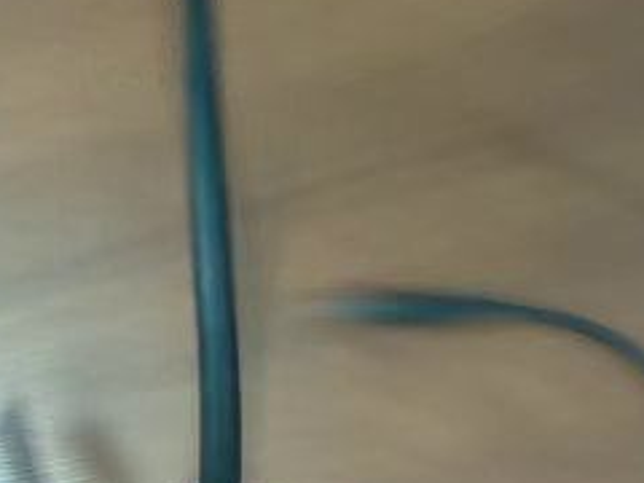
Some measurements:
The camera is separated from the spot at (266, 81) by 12.3 inches.
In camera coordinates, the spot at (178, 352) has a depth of 10.9 inches.
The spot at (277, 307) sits 11.1 inches from the camera.
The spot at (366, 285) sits 11.1 inches from the camera.
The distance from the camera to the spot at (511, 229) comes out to 11.1 inches.
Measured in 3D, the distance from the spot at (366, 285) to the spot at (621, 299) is 3.0 inches.
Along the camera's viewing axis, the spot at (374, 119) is 11.9 inches out.
